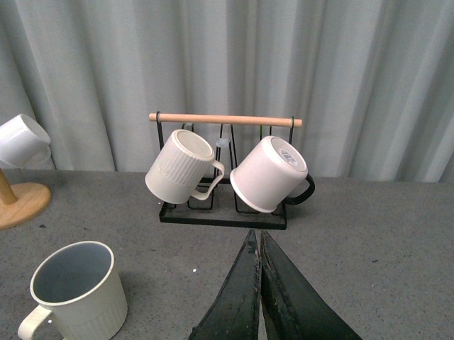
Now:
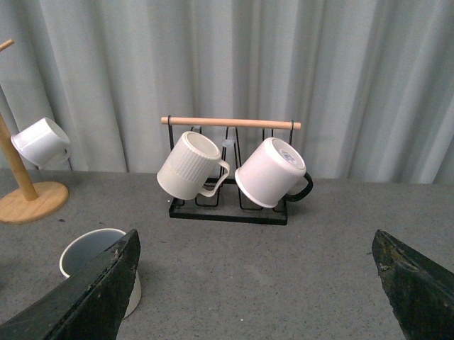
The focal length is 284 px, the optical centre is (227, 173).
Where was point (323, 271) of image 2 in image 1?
[326, 282]
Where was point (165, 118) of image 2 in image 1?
[153, 115]
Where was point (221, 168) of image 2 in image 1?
[215, 170]
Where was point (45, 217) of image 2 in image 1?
[25, 223]
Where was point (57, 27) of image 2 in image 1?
[31, 12]
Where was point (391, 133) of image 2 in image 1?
[397, 129]
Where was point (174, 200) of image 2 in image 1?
[165, 203]
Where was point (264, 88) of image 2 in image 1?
[262, 80]
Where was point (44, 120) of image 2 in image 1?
[19, 117]
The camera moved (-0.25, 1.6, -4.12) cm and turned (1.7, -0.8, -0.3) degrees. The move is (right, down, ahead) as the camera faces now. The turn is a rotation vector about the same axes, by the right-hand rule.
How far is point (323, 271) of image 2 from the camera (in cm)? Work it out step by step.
In image 1: (326, 282)
Lens distortion: small
Without the rotation = (326, 282) rotated by (-1.7, 0.8, 0.3) degrees = (331, 293)
Disparity in y = 293 − 271 = 22 px
Pixels from centre = 293 − 173 = 120 px
Depth = (focal length × move down − pixels from centre × move ahead) / disparity = (284 × 1.6 − 120 × (-4.12)) / 22 = (454.4 − (-494.4)) / 22 = 948.8 / 22 = 43.1 cm
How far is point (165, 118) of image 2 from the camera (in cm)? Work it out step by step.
In image 1: (153, 115)
Lens distortion: small
Without the rotation = (153, 115) rotated by (-1.7, 0.8, 0.3) degrees = (158, 124)
Disparity in x = 158 − 165 = -7 px, too small to triangulate
Estimated depth ≈ 52.1 cm
